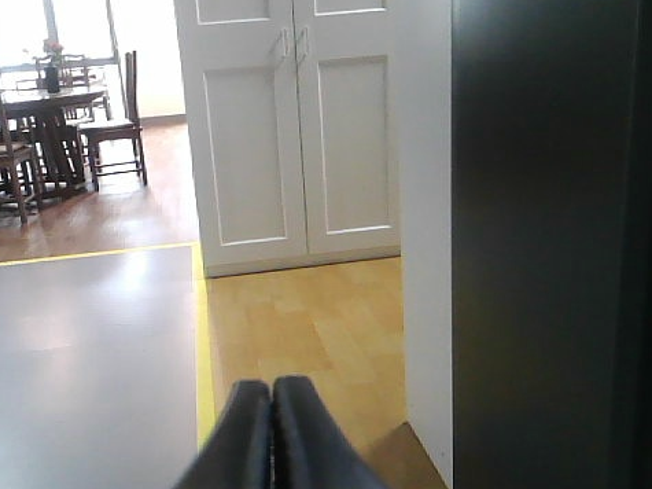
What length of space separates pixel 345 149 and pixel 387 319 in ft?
2.833

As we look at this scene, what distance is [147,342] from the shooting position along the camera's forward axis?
243.8 cm

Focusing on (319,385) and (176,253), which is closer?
(319,385)

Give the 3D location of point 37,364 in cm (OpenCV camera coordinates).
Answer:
(-98.8, 41.5, 229.7)

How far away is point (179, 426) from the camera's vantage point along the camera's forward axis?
1.888 m

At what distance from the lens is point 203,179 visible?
9.790 ft

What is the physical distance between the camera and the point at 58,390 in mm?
2109

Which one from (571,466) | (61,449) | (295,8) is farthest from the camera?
(295,8)

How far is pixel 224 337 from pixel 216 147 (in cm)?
87.7

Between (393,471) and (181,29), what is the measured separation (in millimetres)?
1870

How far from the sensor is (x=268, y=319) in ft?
8.809

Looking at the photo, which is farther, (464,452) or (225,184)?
(225,184)

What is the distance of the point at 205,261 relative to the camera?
3.136 m

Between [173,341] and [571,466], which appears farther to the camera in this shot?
[173,341]

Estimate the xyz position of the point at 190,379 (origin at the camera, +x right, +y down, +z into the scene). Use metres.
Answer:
(-0.430, 0.432, 2.153)

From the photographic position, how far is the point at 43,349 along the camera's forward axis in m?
2.413

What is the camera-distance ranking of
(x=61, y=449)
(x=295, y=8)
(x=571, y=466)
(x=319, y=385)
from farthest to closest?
(x=295, y=8), (x=319, y=385), (x=61, y=449), (x=571, y=466)

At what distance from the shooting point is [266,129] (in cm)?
299.0

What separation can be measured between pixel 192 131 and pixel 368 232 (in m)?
0.944

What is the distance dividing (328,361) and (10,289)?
170.1 centimetres

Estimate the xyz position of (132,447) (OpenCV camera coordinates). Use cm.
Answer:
(-50.9, 53.5, 178.1)

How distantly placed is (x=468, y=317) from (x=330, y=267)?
77.89 inches

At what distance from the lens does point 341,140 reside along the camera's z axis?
3.070 metres
